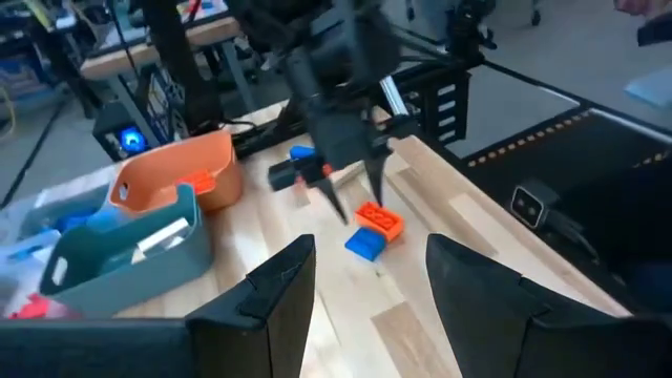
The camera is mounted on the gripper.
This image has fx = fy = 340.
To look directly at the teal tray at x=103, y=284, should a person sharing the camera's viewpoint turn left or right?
left
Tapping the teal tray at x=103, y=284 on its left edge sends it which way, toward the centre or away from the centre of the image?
toward the centre
